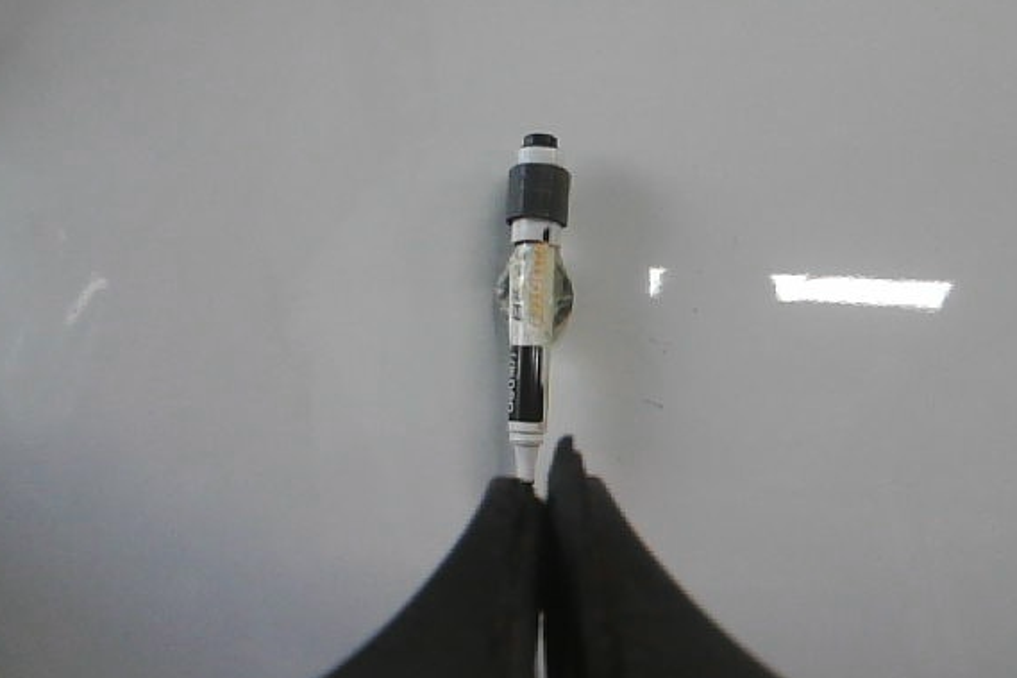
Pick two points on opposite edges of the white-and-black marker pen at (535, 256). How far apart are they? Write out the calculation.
True size ≈ 12.8 cm
Edge pixels: (535, 135), (535, 469)
Size in the image = 469 - 135 = 334 px
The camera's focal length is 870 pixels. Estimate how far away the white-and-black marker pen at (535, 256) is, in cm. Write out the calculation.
Distance = focal length · true size / size in the image = 870 · 12.8 / 334 = 33.3 cm
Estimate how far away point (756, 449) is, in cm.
35.3
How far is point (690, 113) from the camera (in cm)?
36.1
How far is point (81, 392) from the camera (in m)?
0.378
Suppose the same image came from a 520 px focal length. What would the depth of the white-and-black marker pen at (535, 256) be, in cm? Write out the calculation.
Distance = focal length · true size / size in the image = 520 · 12.8 / 334 = 19.9 cm
